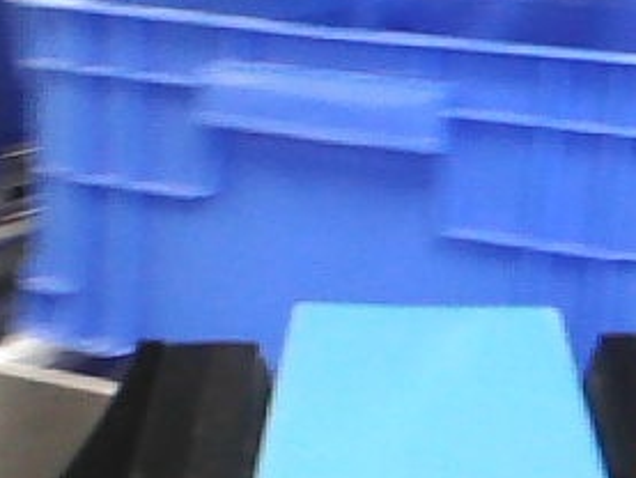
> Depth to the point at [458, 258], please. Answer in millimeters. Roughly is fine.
456 mm
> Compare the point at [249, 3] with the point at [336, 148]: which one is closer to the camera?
the point at [336, 148]
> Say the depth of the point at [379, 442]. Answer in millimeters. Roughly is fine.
104 mm
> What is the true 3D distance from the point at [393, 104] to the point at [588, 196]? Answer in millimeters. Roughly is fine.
81 mm
